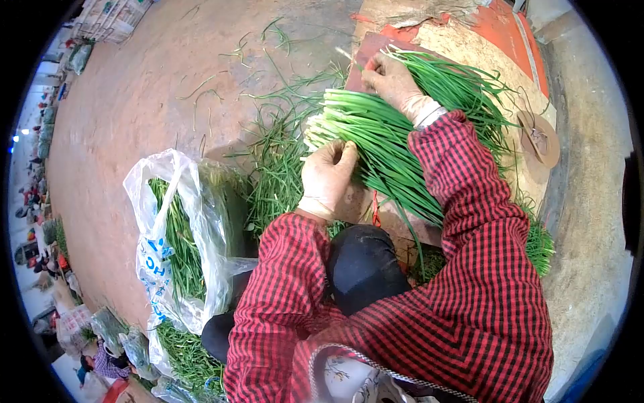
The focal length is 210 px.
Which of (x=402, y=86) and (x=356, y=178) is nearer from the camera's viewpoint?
(x=402, y=86)

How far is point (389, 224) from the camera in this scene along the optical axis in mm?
403

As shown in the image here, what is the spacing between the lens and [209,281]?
1.477 feet

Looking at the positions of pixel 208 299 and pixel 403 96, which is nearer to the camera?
pixel 403 96

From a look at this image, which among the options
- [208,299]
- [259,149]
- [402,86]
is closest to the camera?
[402,86]

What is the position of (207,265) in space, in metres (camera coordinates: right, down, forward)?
(-0.303, 0.158, 0.452)

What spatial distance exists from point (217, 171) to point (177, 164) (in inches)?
6.75

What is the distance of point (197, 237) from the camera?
452 millimetres

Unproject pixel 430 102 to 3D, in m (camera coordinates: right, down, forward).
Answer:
(0.153, -0.147, 0.241)

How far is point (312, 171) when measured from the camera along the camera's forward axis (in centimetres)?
30.2

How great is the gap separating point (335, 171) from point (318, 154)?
3.6 centimetres

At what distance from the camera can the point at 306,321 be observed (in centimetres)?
27.6

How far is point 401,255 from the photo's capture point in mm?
714

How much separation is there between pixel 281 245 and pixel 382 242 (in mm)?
160

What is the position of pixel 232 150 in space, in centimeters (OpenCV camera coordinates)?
(-36.5, -21.5, 74.0)

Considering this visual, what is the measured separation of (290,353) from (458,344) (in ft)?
0.659

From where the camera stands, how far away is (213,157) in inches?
29.60

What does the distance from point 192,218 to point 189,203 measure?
0.131ft

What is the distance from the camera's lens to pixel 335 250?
320mm

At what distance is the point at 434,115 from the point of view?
0.783 ft

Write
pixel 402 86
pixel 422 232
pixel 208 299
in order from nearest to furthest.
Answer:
pixel 402 86
pixel 422 232
pixel 208 299

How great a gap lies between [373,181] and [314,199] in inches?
5.40

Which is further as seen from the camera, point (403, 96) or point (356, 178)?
point (356, 178)
